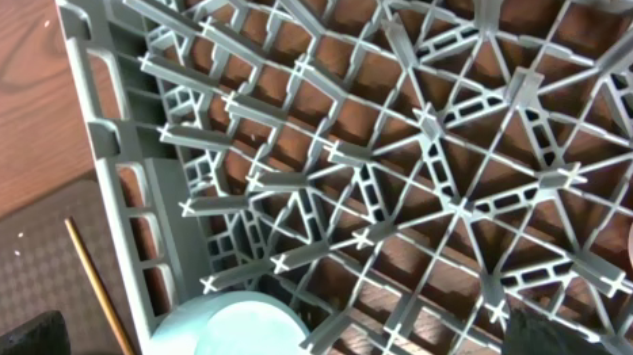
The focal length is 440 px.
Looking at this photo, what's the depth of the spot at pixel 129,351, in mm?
Roughly 85 millimeters
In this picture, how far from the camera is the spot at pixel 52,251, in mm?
Roughly 431 millimeters
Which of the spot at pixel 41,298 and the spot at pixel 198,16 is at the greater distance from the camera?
The spot at pixel 41,298
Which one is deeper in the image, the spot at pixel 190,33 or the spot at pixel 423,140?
The spot at pixel 190,33
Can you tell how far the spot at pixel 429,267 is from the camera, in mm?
Roughly 306 millimeters
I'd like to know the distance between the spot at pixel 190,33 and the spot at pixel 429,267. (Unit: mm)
Roughly 268 millimeters
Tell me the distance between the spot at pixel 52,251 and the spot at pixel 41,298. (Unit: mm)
Roughly 53 millimeters
